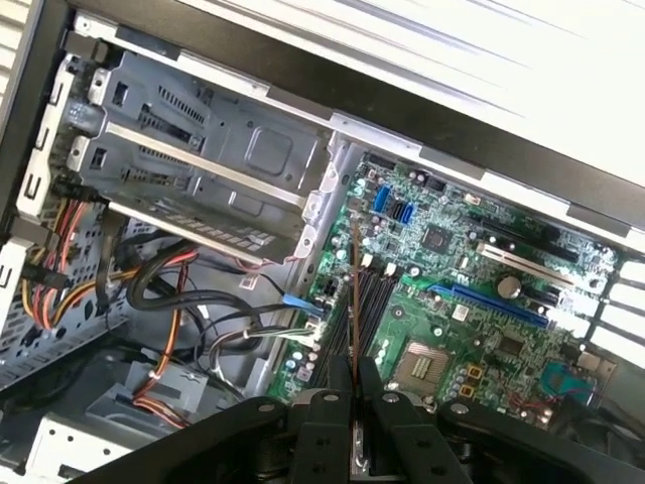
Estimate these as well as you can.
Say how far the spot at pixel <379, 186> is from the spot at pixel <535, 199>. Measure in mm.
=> 160 mm
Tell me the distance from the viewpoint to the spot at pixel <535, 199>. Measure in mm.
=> 188 mm
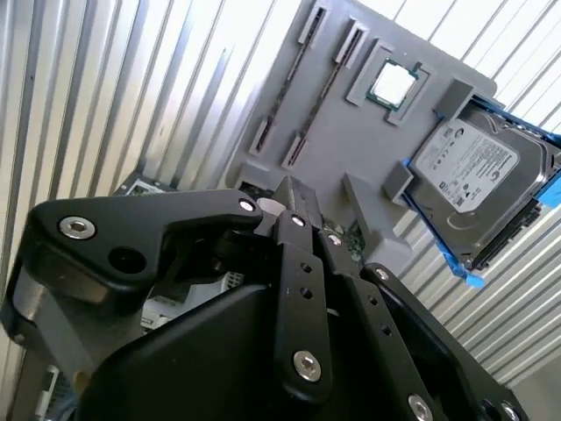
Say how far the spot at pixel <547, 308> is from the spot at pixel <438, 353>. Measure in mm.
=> 539 mm
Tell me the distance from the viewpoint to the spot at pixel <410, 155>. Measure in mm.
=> 366 mm
